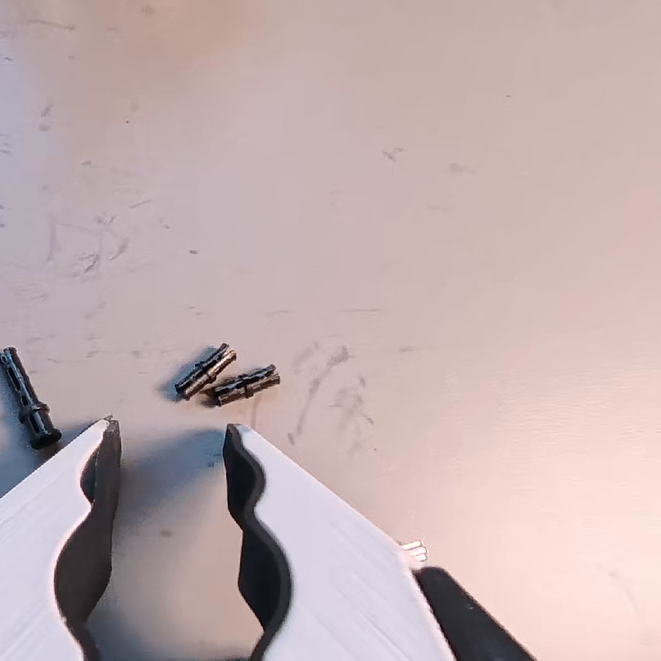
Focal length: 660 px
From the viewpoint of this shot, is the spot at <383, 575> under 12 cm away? yep
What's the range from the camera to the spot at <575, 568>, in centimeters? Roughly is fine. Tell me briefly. The estimated depth of the spot at <575, 568> from the camera is 17 cm.
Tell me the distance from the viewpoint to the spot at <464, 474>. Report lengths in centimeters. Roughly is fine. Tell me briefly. The camera sees the spot at <464, 474> at a depth of 17 cm.
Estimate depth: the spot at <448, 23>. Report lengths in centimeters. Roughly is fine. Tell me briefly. Along the camera's viewing axis, the spot at <448, 23> is 21 cm out.
